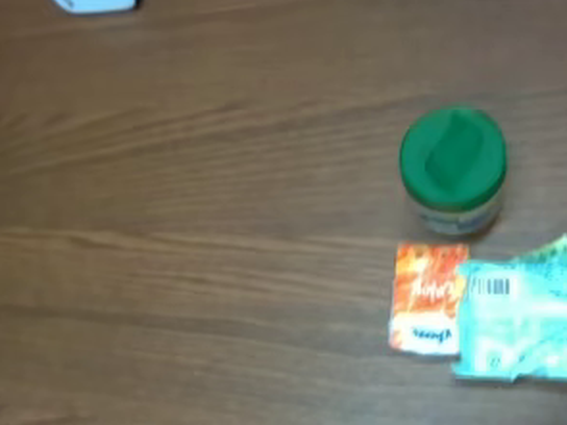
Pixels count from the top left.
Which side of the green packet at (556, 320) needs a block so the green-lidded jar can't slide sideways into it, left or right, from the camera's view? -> left
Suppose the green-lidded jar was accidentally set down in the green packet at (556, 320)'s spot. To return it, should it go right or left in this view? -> left
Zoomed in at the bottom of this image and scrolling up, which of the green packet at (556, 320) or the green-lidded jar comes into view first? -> the green packet
